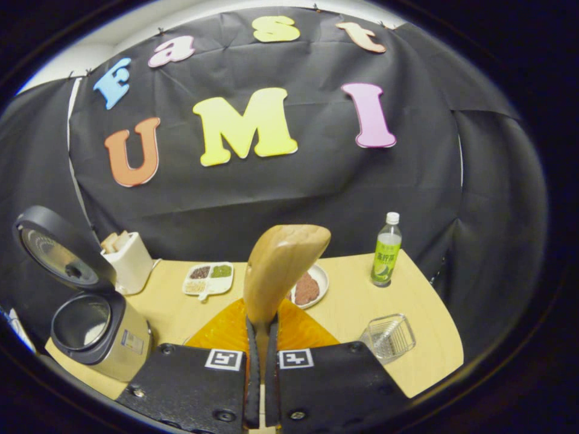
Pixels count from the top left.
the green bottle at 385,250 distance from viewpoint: 42 cm
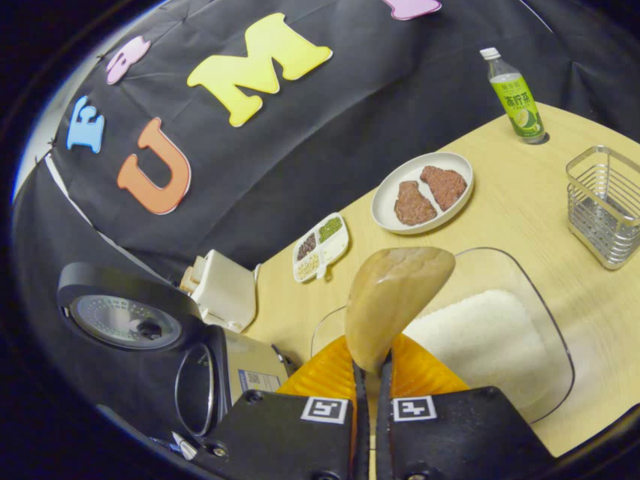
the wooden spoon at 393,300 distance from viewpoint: 8 cm
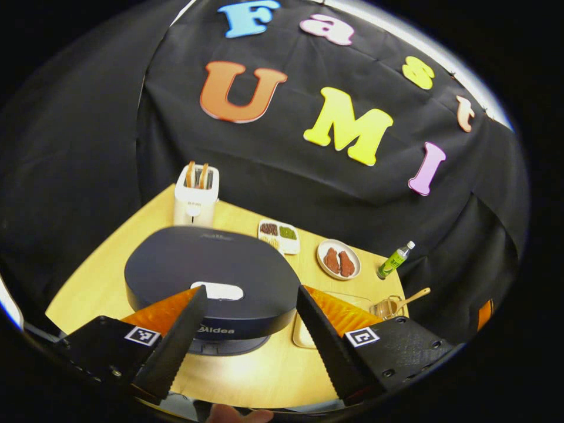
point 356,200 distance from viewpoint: 79 cm
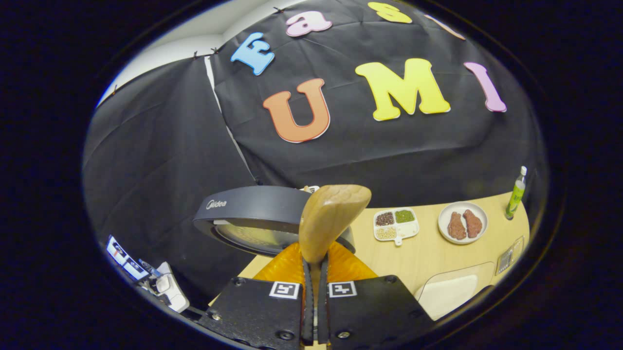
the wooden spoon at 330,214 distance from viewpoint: 8 cm
